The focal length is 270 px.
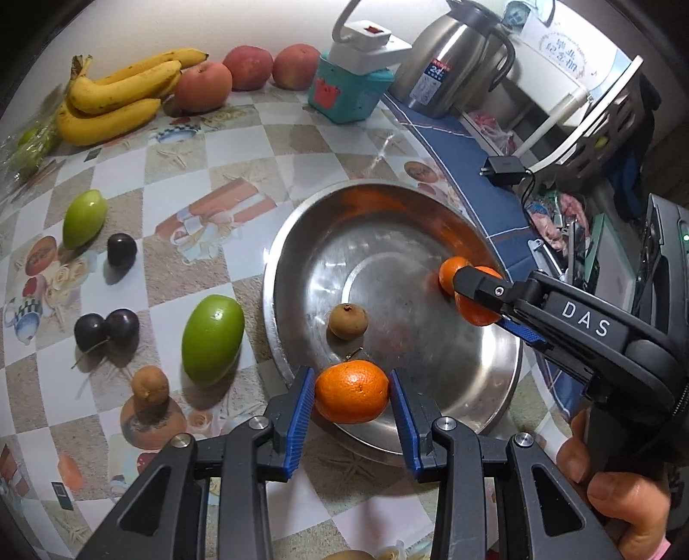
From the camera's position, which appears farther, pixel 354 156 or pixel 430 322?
pixel 354 156

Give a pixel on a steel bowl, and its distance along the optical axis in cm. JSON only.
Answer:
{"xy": [302, 241], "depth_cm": 18.6}

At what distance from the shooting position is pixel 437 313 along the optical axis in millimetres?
232

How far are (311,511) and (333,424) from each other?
7.8 centimetres

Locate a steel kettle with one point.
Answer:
(457, 65)

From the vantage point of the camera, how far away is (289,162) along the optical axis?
0.232 metres

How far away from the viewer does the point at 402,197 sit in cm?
23.2

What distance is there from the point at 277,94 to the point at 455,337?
0.382m

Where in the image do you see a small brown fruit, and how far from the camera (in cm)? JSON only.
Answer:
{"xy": [348, 320], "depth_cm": 17.6}

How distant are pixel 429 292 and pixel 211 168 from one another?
0.238 meters

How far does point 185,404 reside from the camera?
14.0 cm

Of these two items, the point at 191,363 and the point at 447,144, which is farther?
the point at 447,144

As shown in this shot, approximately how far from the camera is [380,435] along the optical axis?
162mm

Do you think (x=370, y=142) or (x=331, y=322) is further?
(x=370, y=142)

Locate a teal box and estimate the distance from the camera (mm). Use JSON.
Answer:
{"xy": [349, 93], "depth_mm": 240}

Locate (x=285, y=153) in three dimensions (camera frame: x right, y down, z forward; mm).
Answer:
(-65, -153, 234)

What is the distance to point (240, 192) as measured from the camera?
0.667 ft

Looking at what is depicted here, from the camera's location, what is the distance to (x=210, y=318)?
0.442 feet

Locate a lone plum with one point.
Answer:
[122,250]

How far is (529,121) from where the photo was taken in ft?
1.822

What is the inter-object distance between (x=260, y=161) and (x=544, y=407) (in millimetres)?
419

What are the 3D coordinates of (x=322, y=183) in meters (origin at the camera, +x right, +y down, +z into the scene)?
(-0.025, -0.116, 0.236)
